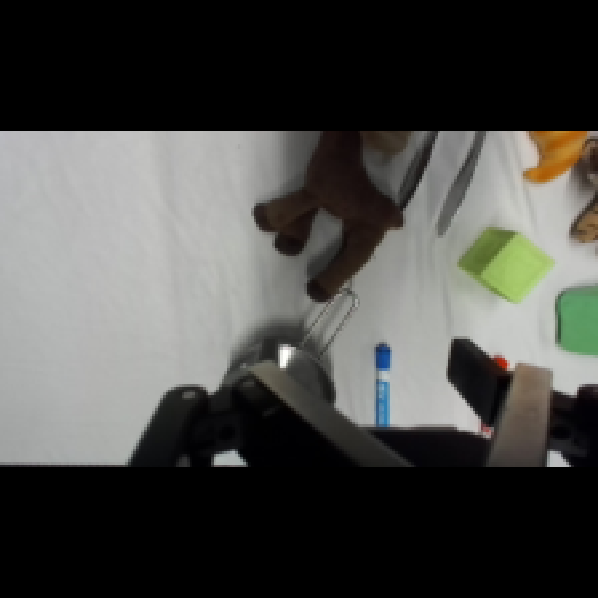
Query: Would you say the blue pen at (383,383) lies more than 66 centimetres from where the camera is?
Result: No
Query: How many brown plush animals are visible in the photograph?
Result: One plush animal
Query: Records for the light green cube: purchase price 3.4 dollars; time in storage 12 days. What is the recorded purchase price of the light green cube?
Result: The recorded purchase price of the light green cube is 3.4 dollars.
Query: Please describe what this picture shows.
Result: A gripper is positioned over a white cloth on which lie a brown plush animal, a metal cup with a wire handle, markers, a light green cube and several other small objects.
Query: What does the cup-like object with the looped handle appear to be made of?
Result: Shiny metal
